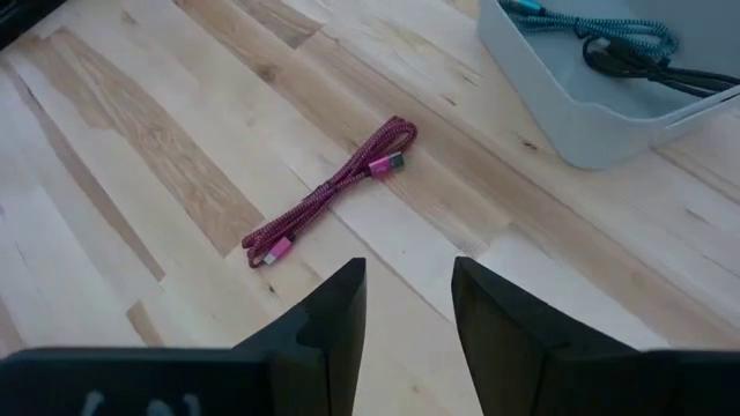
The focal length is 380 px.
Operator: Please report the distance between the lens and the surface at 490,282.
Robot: Close to 8.6 cm.
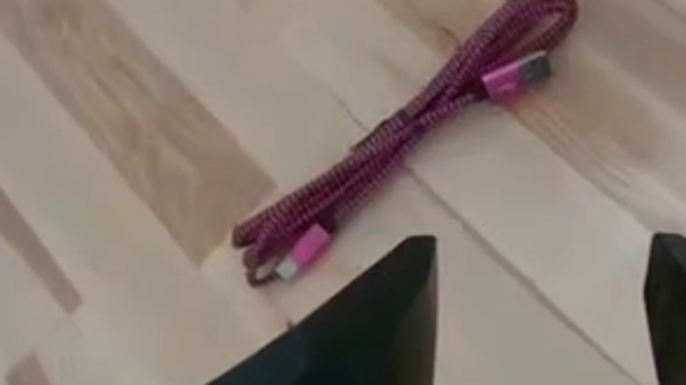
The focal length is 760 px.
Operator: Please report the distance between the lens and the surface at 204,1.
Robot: Close to 37.0 cm.
